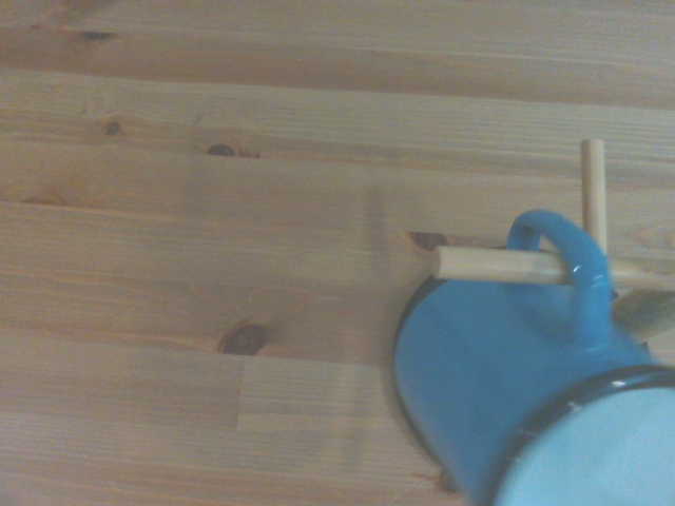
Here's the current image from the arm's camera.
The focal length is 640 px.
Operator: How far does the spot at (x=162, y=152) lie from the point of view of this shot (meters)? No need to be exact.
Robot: 0.45 m.
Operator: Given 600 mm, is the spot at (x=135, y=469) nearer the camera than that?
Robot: Yes.
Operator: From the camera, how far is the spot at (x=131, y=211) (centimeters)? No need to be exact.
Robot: 44 cm.
